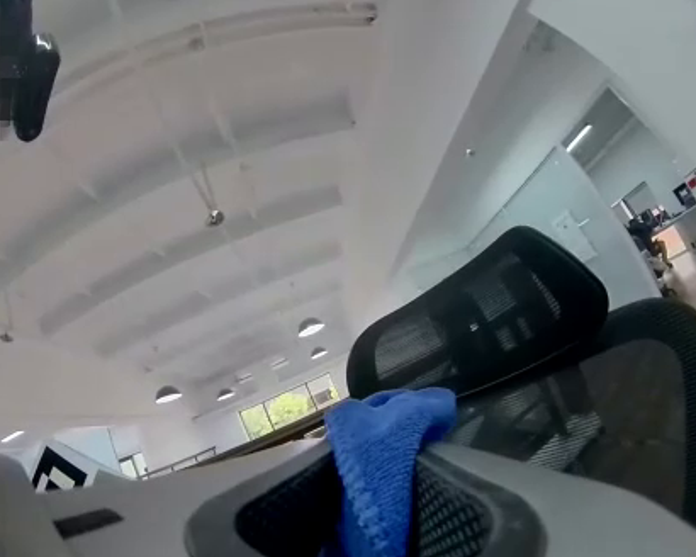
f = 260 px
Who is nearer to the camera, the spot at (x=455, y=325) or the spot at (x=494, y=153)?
The spot at (x=455, y=325)

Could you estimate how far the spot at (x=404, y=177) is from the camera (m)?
2.3 m

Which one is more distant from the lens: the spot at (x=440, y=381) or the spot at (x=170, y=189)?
The spot at (x=170, y=189)

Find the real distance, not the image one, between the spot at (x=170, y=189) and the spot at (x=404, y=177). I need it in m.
2.5 m

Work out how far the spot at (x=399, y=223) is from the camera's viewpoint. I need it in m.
2.7 m

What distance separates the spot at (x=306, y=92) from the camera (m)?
2.4 m

